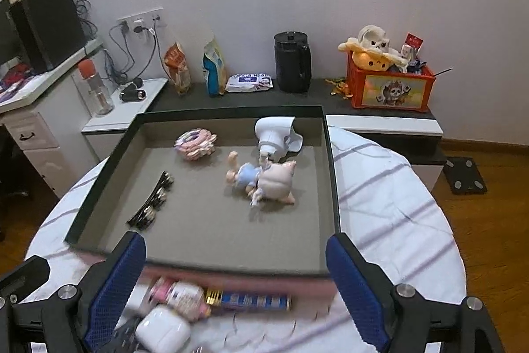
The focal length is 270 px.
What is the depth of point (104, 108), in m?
1.10
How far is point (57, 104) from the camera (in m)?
0.92
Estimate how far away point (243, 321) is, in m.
0.23
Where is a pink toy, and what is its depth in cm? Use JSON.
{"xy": [270, 182], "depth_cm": 29.5}
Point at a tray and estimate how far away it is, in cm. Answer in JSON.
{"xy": [206, 236], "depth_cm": 29.6}
